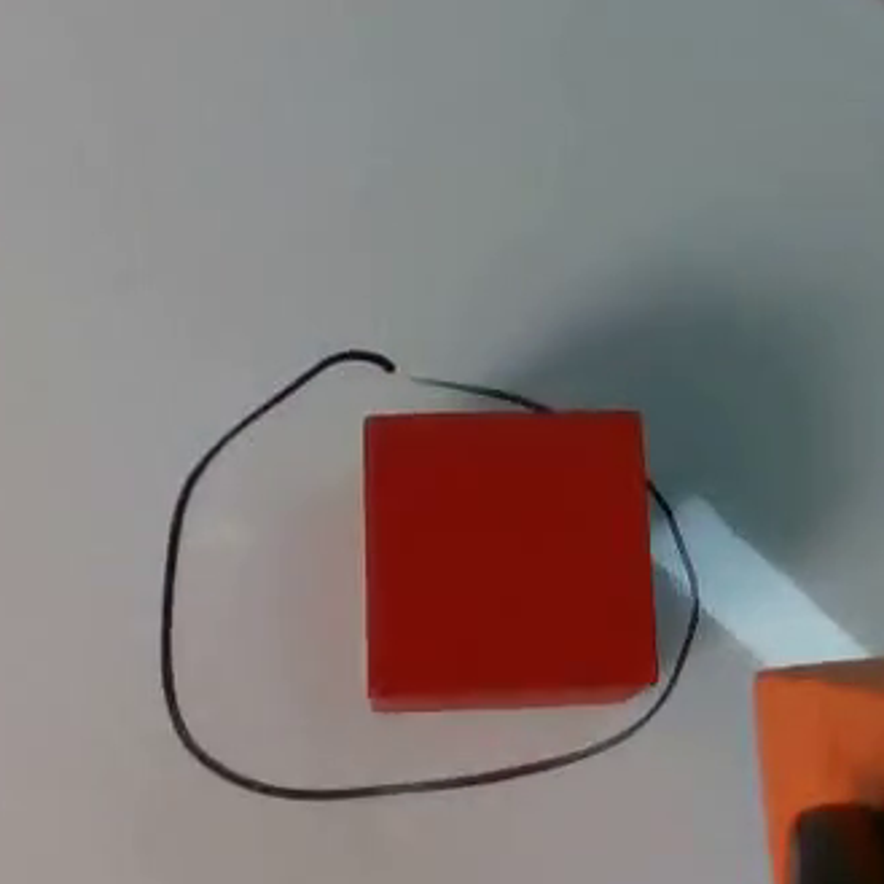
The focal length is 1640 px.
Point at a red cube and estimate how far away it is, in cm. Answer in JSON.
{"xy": [509, 597], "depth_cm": 27.4}
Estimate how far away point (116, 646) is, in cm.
32.5
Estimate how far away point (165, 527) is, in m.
0.332
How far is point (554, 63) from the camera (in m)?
0.369
